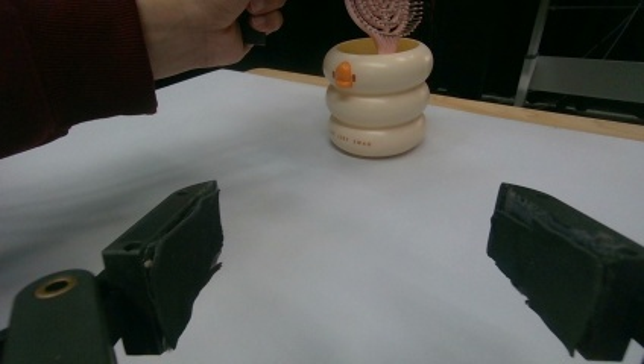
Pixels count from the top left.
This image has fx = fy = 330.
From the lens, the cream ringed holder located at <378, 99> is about 29.4 centimetres away.
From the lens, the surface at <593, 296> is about 6.2 centimetres away.
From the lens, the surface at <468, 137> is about 35.3 centimetres away.
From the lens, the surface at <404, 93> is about 29.5 centimetres away.
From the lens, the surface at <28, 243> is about 26.3 centimetres away.
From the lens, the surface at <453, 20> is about 172.3 centimetres away.
